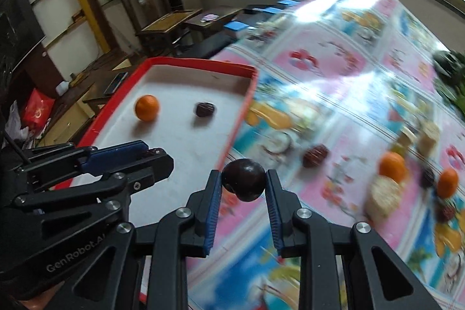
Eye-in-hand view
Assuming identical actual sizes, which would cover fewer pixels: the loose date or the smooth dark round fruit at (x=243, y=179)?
The loose date

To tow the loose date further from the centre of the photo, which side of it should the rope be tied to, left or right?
Right

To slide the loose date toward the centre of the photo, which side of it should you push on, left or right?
Right

